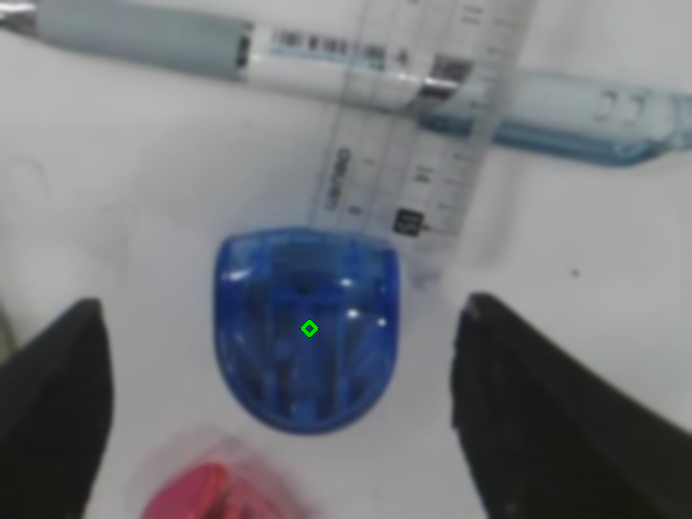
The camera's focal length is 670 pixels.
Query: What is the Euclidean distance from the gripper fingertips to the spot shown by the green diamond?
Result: 13 millimeters
